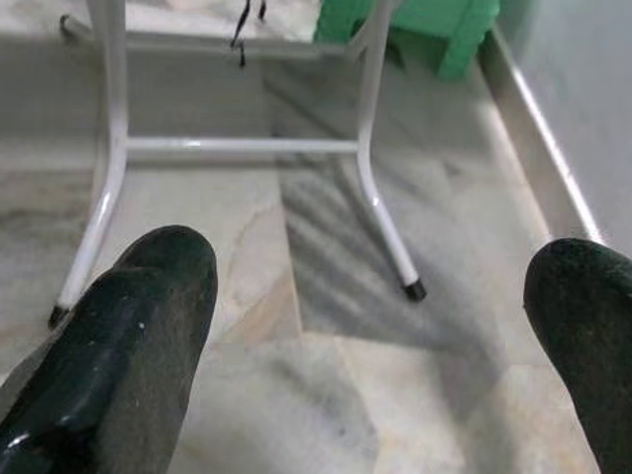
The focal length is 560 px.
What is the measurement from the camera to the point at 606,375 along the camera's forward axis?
0.254 ft

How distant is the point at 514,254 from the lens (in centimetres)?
97.1

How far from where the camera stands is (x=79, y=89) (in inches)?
37.54

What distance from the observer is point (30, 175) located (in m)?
0.86

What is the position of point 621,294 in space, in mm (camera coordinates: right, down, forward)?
(42, 8, 75)

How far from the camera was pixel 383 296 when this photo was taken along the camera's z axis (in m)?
0.87

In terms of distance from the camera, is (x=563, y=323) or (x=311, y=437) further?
(x=311, y=437)

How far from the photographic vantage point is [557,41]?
3.284 ft

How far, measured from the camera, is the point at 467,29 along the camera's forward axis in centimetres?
109.3

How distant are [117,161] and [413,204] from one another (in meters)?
0.49

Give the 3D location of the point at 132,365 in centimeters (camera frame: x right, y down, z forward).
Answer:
(-2.1, 1.4, 6.4)

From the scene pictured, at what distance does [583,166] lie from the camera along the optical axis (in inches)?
37.51

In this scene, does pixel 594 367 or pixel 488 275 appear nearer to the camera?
pixel 594 367

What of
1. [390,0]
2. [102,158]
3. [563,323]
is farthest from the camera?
[102,158]

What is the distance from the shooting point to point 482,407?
81.4cm

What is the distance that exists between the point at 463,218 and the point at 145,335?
96.4cm

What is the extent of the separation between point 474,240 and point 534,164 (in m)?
0.22

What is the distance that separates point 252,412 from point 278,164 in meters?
0.41

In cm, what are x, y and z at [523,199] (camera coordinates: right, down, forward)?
(39.8, -7.1, 104.8)

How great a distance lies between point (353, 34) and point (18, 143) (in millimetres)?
655

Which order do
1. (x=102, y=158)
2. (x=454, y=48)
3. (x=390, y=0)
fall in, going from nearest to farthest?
(x=390, y=0) → (x=102, y=158) → (x=454, y=48)

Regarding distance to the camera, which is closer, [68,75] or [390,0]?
[390,0]

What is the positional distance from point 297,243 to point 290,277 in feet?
0.20
